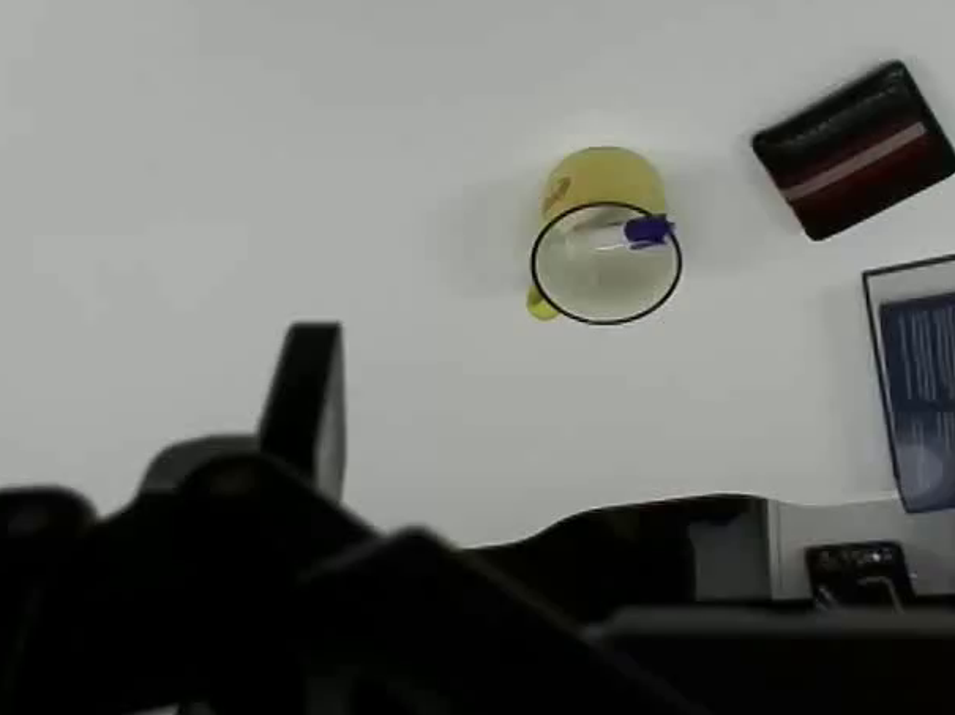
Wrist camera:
Wider than 60 mm? I mean the wallet @ (x=854, y=153).
A. No B. Yes
Answer: B. Yes
Determine the distance from the cup @ (x=602, y=256) to the wallet @ (x=854, y=153).
A. 358 mm B. 176 mm C. 251 mm D. 511 mm
Answer: B. 176 mm
